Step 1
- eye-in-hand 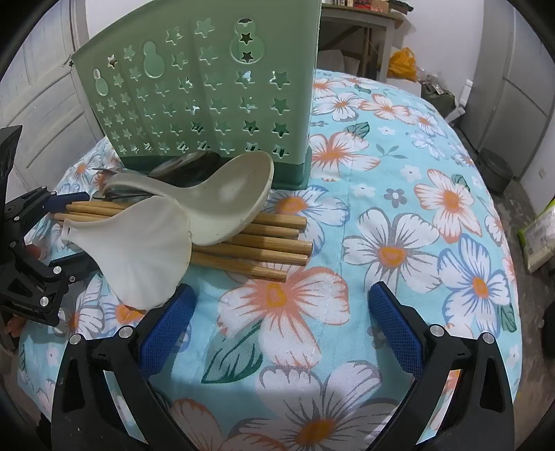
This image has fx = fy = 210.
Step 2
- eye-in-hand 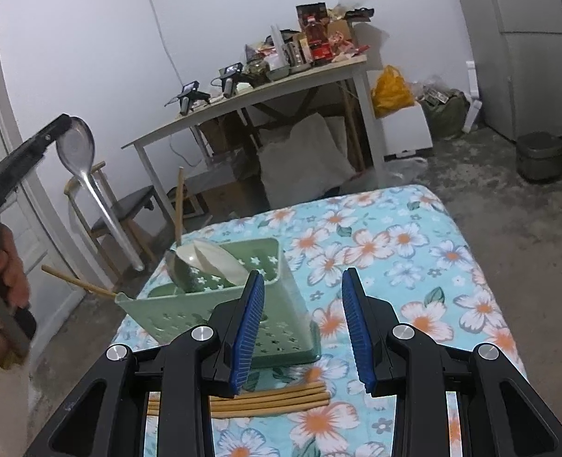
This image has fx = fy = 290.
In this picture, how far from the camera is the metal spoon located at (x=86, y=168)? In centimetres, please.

23.4

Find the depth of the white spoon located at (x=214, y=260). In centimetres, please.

25.0

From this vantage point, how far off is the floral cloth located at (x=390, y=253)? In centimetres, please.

36.1

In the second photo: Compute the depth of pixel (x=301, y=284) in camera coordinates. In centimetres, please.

38.9

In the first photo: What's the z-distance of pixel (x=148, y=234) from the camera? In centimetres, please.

9.6

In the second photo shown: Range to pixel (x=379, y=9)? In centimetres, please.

154.1

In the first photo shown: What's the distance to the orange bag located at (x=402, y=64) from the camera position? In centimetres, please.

108.5

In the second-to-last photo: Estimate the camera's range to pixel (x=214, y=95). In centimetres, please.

9.7

